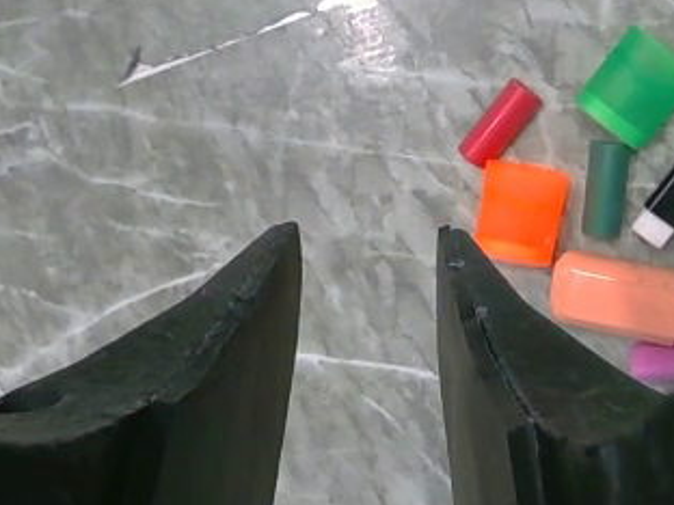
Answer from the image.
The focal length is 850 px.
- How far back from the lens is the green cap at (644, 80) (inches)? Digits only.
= 10.2
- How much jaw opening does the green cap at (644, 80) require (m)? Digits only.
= 0.026
